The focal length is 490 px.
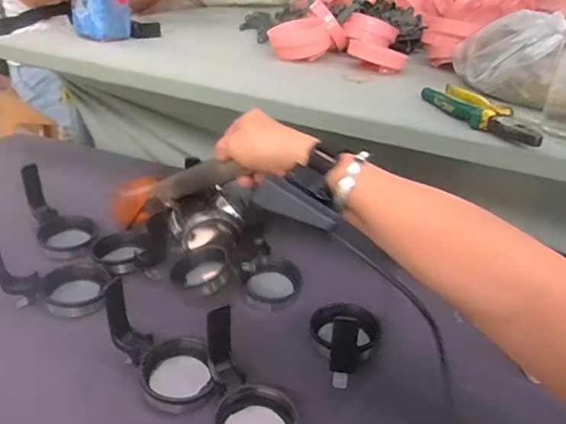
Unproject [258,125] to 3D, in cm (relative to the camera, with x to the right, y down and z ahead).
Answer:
(-2.2, -8.0, 45.2)

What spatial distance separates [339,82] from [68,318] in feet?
1.504

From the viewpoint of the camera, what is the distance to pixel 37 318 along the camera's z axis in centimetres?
50.8

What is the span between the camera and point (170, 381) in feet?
1.497

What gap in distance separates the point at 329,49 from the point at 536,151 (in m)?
0.423

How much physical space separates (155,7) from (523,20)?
99.1 cm

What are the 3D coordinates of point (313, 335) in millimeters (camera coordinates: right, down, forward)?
(30, 125, 497)

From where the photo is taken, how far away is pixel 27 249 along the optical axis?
0.607 metres

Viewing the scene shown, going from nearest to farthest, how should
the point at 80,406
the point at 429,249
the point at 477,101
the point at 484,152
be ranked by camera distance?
1. the point at 429,249
2. the point at 80,406
3. the point at 484,152
4. the point at 477,101

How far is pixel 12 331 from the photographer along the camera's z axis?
491mm

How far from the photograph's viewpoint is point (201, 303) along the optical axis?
1.775 ft

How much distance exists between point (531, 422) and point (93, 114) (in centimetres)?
82.8

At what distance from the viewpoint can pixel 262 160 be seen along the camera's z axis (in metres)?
0.434

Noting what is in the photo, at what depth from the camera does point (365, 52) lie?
0.757 m

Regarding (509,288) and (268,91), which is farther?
(268,91)

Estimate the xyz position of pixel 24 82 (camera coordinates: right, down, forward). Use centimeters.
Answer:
(-59.9, -30.0, 114.2)

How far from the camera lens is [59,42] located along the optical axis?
0.738 metres

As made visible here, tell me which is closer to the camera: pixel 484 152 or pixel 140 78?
pixel 484 152

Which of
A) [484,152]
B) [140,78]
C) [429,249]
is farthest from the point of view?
[140,78]

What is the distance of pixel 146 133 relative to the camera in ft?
2.914

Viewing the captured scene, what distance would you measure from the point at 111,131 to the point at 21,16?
44.7 centimetres

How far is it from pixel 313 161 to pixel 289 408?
0.691 feet

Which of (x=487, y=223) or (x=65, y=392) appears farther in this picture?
(x=65, y=392)
